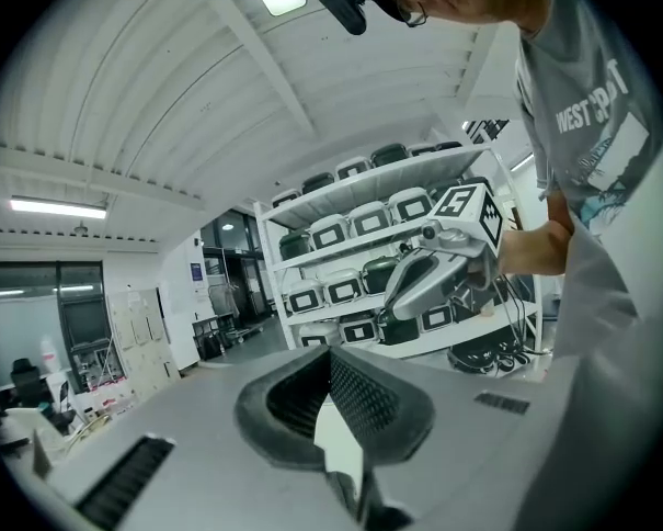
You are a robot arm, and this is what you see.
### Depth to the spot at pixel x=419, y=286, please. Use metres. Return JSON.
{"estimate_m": 0.17}

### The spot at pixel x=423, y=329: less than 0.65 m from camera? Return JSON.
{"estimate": false}

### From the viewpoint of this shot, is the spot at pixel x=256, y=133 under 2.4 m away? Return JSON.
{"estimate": true}

